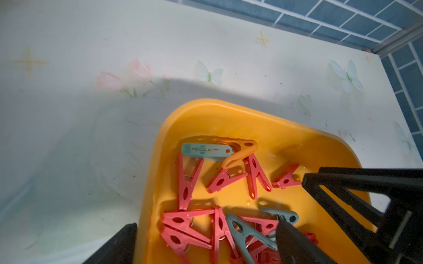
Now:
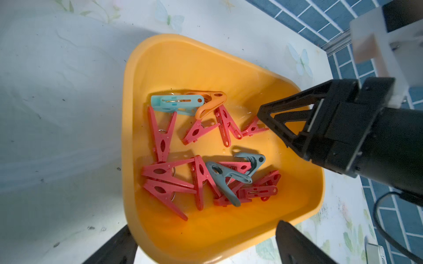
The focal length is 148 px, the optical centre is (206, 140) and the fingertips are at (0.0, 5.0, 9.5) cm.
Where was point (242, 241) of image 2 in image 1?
out of view
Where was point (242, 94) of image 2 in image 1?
[277, 143]
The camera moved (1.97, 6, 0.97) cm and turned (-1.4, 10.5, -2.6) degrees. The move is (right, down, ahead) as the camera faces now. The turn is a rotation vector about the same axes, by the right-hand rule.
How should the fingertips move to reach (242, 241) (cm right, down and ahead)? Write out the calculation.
Match in image 1: out of view, so can't triangulate
Depth ≈ 11.8 cm
Right of the camera ≈ 2.8 cm
Down from the camera ≈ 7.5 cm
Offset = (right, down, depth) - fingertips = (2.8, 7.5, 11.8) - (0.0, 5.0, 9.5) = (2.8, 2.5, 2.3) cm
Between the fingers? no
